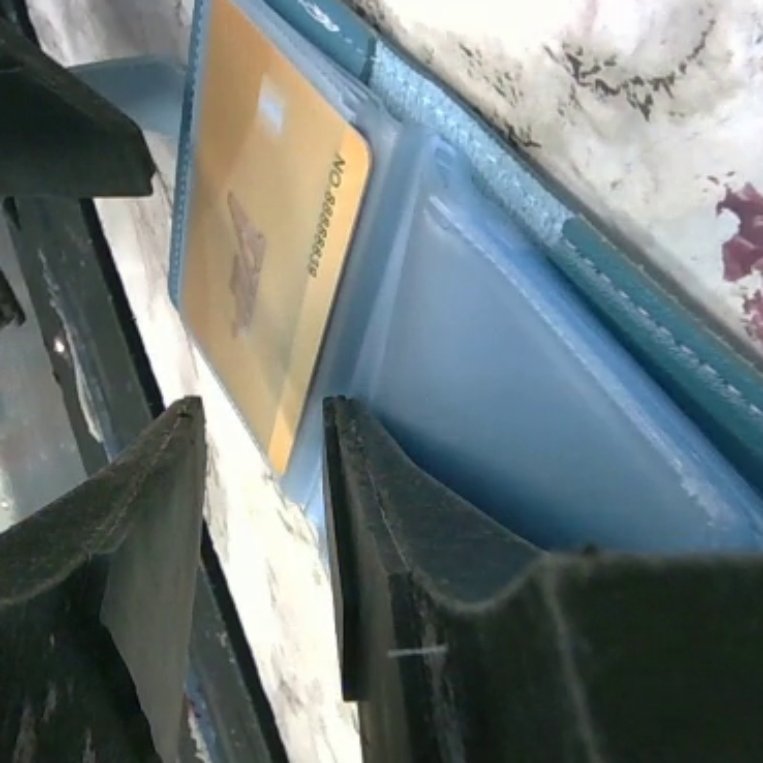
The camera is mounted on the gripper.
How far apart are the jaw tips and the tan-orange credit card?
around 4.6 cm
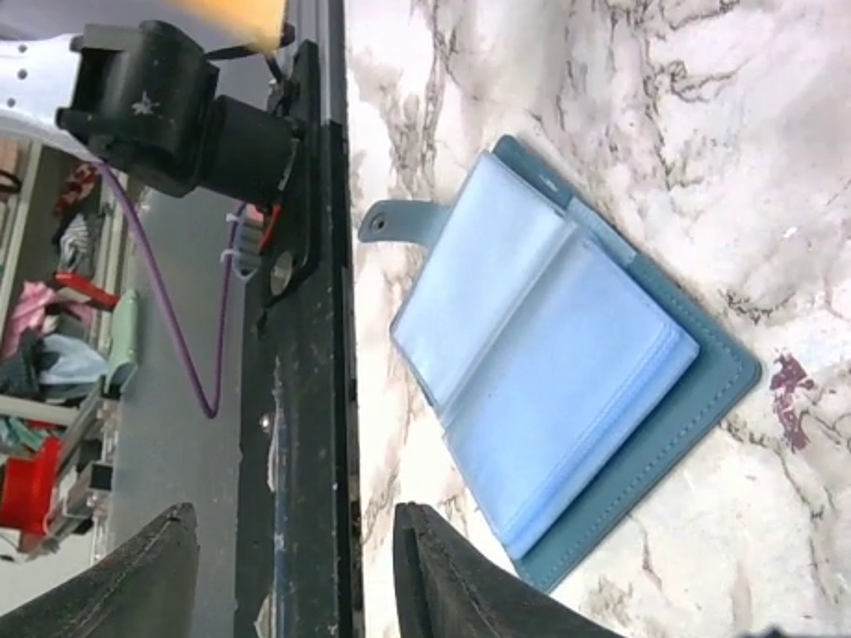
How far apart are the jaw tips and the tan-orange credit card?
around 12.1 cm
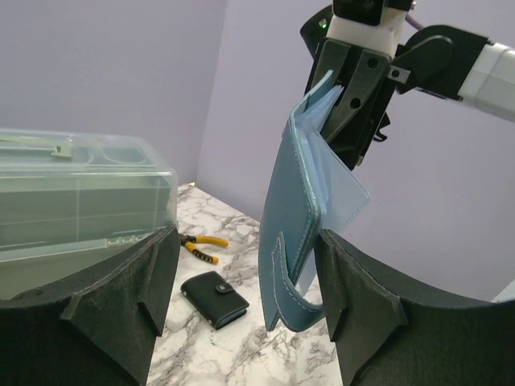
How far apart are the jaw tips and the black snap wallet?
around 42.7 cm
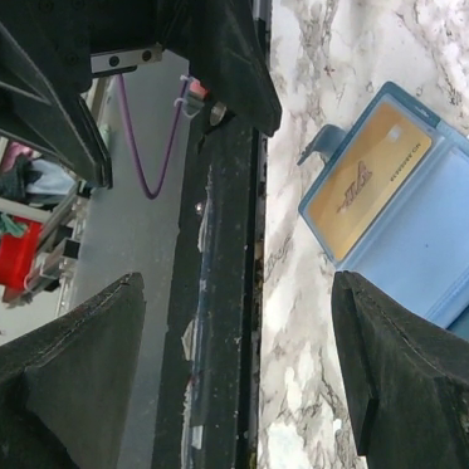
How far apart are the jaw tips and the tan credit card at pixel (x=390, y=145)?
around 16.4 cm
